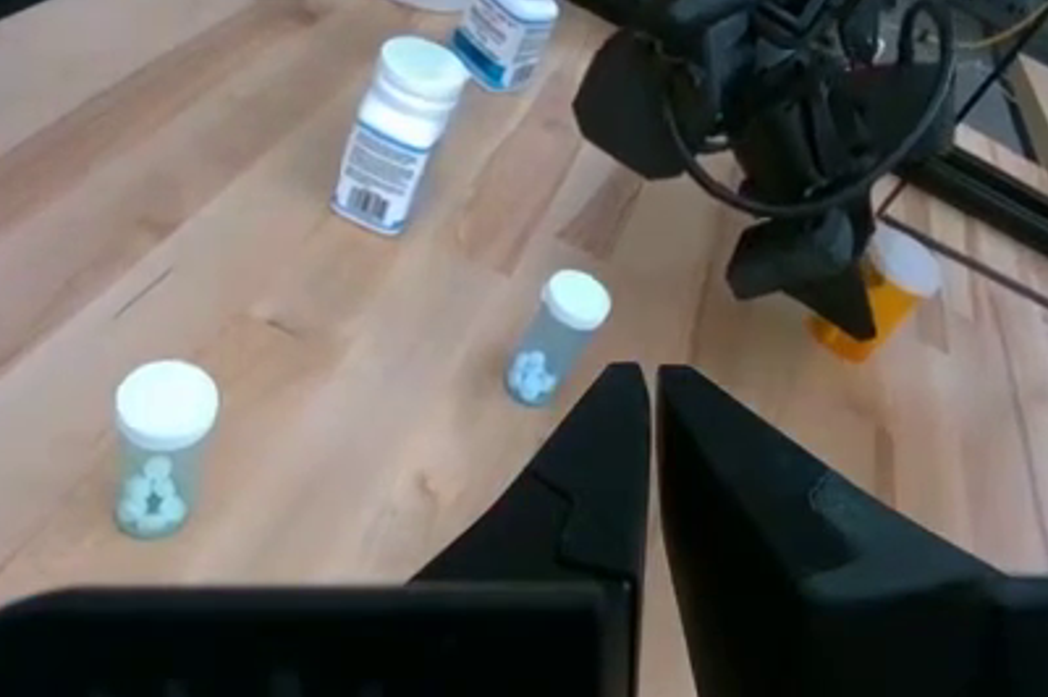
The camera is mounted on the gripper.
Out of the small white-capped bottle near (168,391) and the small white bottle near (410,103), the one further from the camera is the small white bottle.
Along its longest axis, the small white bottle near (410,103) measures 0.092 m.
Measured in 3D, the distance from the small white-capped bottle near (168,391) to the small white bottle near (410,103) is 0.172 m.
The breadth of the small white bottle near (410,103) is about 0.034 m.
